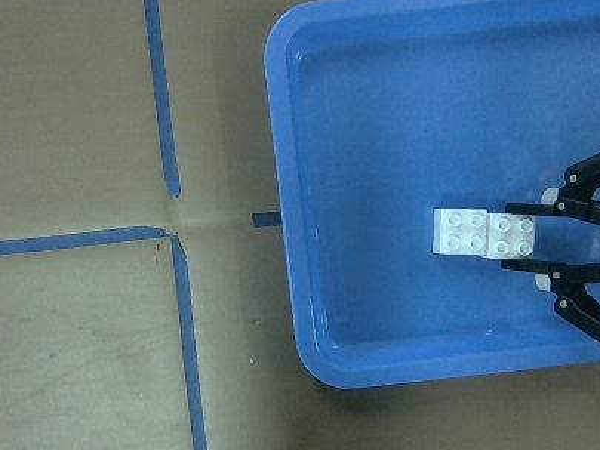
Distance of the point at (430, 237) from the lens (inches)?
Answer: Somewhere near 20.0in.
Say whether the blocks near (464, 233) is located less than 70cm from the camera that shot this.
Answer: Yes
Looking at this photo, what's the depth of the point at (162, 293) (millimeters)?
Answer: It's about 497mm away.
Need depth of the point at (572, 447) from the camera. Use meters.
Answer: That's 0.518m.
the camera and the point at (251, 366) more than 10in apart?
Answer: Yes
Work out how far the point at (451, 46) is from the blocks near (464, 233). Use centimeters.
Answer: The distance is about 13.5cm.
